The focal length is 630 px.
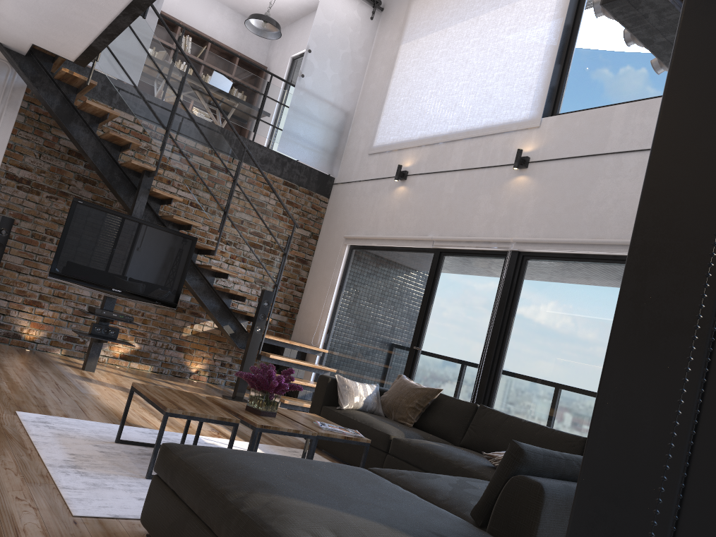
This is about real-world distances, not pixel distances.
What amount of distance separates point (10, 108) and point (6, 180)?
0.70 metres

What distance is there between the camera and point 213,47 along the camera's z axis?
10.9 meters

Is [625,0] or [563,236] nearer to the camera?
[625,0]

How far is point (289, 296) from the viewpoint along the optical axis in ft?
26.3

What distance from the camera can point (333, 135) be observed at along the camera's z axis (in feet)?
27.0

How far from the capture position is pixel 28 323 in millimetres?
6316

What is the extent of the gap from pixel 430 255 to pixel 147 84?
10.6 ft

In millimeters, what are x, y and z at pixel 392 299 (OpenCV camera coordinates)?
(379, 337, 6774)

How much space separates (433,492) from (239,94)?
607 cm

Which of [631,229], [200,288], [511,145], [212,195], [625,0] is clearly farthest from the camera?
[200,288]

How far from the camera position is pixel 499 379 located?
5.36 metres

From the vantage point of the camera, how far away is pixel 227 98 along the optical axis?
7521 mm

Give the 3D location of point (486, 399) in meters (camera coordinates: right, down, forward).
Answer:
(1.10, 1.12, 5.37)

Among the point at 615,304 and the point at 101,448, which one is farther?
the point at 615,304

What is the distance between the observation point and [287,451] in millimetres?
4580

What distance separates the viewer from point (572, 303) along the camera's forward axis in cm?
500

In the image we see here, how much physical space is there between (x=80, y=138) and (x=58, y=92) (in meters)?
0.45

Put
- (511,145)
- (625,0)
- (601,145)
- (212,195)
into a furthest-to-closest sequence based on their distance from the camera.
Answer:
(212,195), (511,145), (601,145), (625,0)

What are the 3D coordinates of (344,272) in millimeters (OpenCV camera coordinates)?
(-159, 44, 7619)

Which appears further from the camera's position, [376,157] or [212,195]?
[376,157]

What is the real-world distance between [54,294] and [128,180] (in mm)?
1415

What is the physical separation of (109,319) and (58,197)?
1.52 meters

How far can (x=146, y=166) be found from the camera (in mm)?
6031
